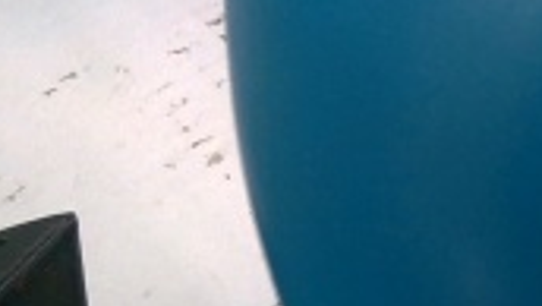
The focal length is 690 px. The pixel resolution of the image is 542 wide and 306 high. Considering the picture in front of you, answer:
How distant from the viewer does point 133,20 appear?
0.306 meters

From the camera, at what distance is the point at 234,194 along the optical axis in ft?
0.772

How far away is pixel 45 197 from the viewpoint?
0.788 feet

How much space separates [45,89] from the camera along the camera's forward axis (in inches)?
10.95

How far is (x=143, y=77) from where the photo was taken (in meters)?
0.280

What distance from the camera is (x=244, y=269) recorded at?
214 millimetres

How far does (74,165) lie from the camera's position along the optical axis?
0.818 ft

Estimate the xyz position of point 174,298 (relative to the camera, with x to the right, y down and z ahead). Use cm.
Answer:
(-2.8, 4.4, 20.9)

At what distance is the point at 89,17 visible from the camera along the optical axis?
0.309 m

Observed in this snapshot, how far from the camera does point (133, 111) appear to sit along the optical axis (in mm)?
266

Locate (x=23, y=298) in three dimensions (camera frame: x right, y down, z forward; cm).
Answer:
(-3.2, 1.9, 9.3)
